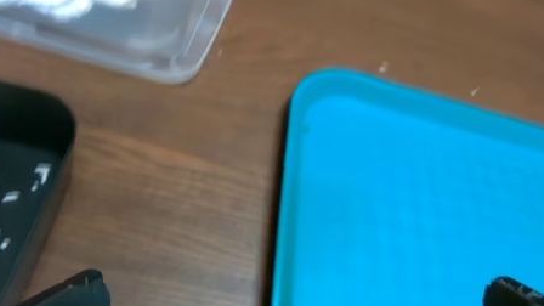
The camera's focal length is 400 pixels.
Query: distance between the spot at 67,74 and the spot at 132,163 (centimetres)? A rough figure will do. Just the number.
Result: 8
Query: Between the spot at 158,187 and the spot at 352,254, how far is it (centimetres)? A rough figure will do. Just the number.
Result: 12
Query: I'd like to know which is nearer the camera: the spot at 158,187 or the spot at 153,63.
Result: spot at 158,187
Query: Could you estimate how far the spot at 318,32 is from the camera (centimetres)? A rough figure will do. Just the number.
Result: 34
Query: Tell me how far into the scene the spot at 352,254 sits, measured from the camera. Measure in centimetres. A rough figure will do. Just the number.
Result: 24
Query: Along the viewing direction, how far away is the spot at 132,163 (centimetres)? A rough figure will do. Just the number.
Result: 24
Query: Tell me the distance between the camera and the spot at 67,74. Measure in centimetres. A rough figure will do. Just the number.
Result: 26
